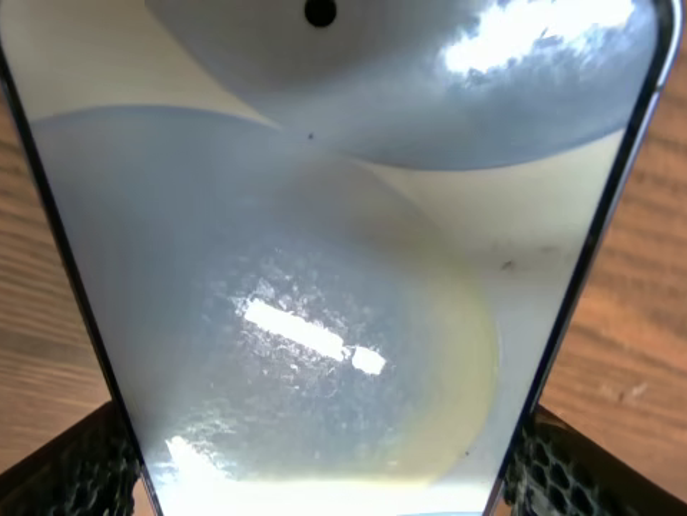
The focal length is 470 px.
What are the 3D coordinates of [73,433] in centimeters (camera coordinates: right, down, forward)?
(-4.5, 2.9, 7.5)

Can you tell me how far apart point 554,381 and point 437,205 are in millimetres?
109

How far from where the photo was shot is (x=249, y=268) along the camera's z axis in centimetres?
6.7

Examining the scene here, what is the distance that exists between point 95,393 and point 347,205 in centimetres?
11.9

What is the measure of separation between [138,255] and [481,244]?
49 mm

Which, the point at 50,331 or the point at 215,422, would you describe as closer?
the point at 215,422

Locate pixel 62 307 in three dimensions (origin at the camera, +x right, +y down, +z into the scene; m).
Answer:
(-0.072, 0.013, 0.115)

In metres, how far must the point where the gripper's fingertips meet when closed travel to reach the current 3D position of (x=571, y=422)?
0.109

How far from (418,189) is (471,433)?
49mm

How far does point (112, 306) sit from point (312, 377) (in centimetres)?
3.4

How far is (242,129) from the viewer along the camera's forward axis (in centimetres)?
5.7

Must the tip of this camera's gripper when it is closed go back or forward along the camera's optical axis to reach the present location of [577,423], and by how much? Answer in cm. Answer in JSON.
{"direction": "forward", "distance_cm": 6.8}

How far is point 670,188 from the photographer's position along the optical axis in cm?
10.2

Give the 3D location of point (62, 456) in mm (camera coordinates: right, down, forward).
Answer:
(-42, 30, 67)

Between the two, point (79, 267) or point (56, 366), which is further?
point (56, 366)

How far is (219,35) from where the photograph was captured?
0.052m

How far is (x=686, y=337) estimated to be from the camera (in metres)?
0.135

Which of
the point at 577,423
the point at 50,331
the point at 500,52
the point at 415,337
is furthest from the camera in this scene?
the point at 577,423

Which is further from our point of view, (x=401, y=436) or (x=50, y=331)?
(x=50, y=331)

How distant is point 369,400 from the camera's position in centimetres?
8.0

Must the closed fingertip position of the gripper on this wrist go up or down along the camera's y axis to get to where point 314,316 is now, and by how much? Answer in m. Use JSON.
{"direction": "up", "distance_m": 0.025}

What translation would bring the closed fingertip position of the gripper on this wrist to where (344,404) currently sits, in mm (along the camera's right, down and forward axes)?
(4, -8, -14)

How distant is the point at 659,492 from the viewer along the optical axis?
0.060 m

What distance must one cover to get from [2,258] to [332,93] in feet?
0.308

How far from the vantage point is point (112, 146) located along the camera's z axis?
0.191 feet

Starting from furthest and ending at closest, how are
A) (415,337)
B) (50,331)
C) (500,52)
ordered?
(50,331), (415,337), (500,52)

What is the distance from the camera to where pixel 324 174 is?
61mm
